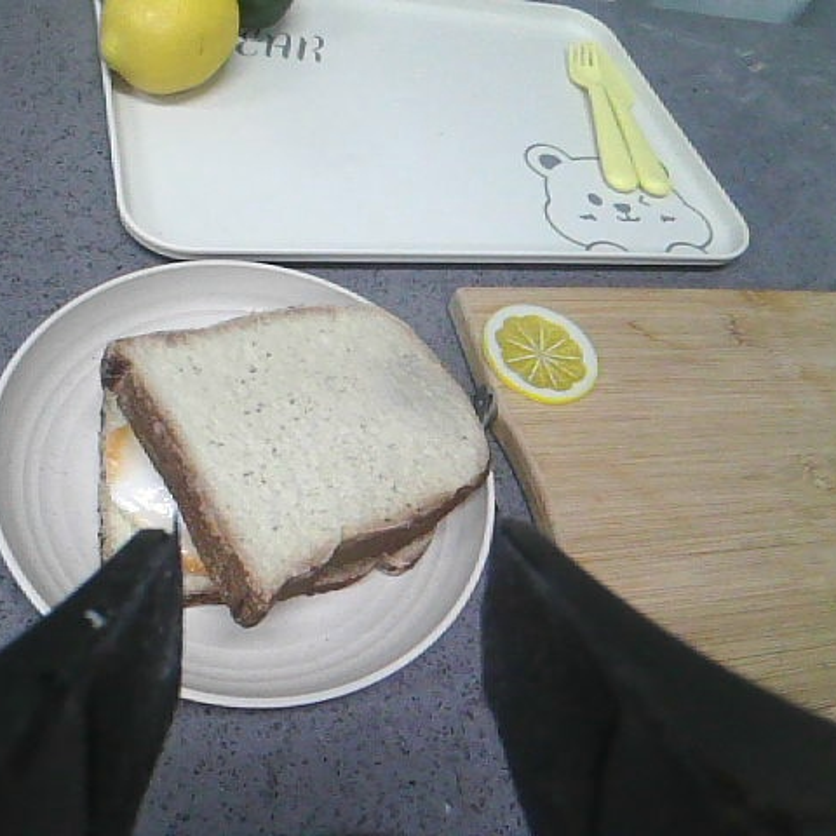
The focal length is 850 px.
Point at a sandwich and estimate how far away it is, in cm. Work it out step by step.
Location: (312, 439)
Endpoints: (100, 498), (480, 426)
Size in pixels = sqrt((480 - 100)**2 + (498 - 426)**2) = 387 px
Actual size ~ 15.4 cm
Distance = focal length * actual size / size in pixels = 850 * 15.4 / 387 = 33.8 cm
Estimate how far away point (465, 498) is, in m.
0.34
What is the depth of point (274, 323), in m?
0.34
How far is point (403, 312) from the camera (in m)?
0.44
